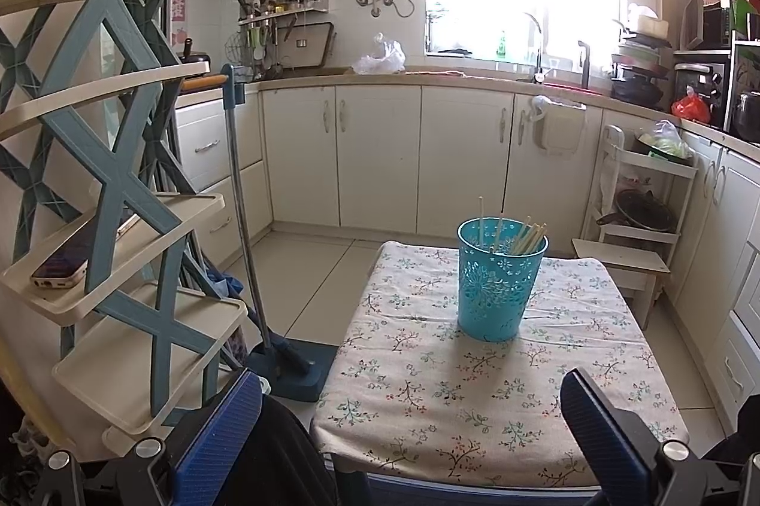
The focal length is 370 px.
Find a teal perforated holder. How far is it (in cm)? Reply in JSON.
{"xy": [500, 278], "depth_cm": 48.6}
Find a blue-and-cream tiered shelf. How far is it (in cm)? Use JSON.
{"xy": [111, 190], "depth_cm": 22.7}
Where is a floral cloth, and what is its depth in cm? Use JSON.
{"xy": [447, 405], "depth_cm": 43.8}
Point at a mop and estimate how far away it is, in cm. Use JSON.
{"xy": [250, 262], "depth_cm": 73.1}
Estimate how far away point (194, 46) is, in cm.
150.3
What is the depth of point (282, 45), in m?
1.68
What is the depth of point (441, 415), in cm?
42.3
